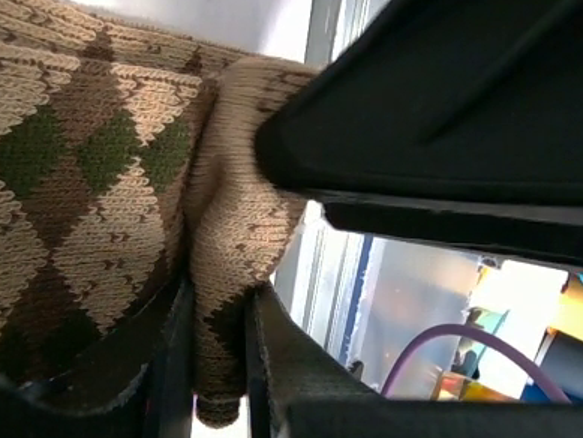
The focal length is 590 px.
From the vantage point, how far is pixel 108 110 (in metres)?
0.10

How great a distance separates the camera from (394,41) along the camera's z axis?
107mm

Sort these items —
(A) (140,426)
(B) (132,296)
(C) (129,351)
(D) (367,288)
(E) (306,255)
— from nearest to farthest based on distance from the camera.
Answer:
1. (A) (140,426)
2. (C) (129,351)
3. (B) (132,296)
4. (E) (306,255)
5. (D) (367,288)

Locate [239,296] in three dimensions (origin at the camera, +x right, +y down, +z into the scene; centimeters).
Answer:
(-1.1, 1.6, 12.4)

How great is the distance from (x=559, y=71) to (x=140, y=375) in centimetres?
7.6

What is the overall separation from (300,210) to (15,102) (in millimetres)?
66

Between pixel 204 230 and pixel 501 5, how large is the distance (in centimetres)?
6.9

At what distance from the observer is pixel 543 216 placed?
94 millimetres

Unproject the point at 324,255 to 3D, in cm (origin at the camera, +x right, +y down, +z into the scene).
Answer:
(1.3, 1.5, 24.3)

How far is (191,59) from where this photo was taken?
118 mm

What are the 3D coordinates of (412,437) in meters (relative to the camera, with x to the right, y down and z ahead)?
(0.007, 0.012, 0.033)

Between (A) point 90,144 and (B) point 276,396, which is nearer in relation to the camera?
(B) point 276,396

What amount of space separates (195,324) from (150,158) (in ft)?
0.12

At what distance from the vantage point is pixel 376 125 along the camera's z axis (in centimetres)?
10.5

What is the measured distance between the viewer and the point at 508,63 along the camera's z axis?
9.2cm

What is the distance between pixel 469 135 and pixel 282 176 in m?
0.04

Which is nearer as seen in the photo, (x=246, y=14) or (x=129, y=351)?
(x=129, y=351)

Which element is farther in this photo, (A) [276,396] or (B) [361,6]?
(B) [361,6]

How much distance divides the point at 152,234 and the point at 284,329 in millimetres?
33

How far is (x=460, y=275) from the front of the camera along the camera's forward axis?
0.62 metres

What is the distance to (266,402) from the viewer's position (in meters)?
0.07

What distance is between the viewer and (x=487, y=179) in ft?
0.30

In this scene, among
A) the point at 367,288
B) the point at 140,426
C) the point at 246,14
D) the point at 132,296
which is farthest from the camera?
the point at 367,288
